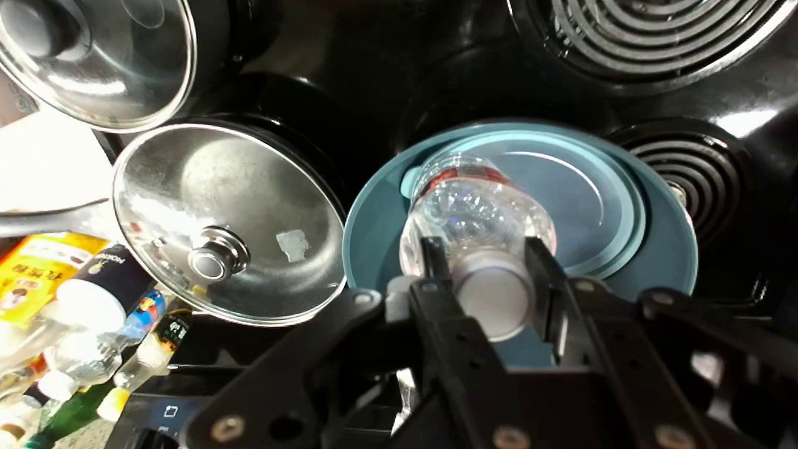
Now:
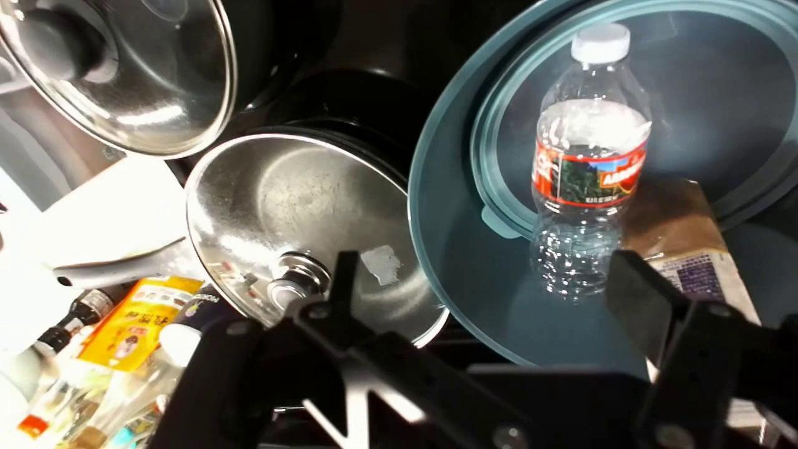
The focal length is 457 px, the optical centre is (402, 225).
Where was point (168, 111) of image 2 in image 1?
[115, 87]
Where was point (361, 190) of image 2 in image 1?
[282, 181]
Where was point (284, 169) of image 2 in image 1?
[213, 152]
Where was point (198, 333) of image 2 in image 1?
[105, 291]
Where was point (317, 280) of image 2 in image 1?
[234, 252]
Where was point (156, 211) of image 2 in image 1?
[68, 169]
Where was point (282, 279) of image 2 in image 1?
[203, 248]
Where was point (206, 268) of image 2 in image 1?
[123, 230]
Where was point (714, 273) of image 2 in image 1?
hidden
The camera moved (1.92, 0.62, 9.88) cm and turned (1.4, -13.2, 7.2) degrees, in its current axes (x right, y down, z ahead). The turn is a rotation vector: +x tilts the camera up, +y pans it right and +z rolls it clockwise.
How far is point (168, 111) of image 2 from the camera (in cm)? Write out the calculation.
In image 1: (115, 87)
Lens distortion: small
With the camera's turn undone = (115, 87) rotated by (-1.4, 13.2, -7.2) degrees = (234, 140)
Shift in x = 234 − 168 = 66 px
Pixels from centre = 234 − 402 = -168 px
Depth = (focal length × move right − pixels from centre × move ahead) / shift = (457 × 1.92 − (-168) × 9.88) / 66 = (877.44 − (-1659.84)) / 66 = 2537.28 / 66 = 38.4 cm
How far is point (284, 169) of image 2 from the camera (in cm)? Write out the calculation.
In image 1: (213, 152)
Lens distortion: small
With the camera's turn undone = (213, 152) rotated by (-1.4, 13.2, -7.2) degrees = (321, 184)
Shift in x = 321 − 284 = 37 px
Pixels from centre = 321 − 402 = -81 px
Depth = (focal length × move right − pixels from centre × move ahead) / shift = (457 × 1.92 − (-81) × 9.88) / 37 = (877.44 − (-800.28)) / 37 = 1677.72 / 37 = 45.3 cm
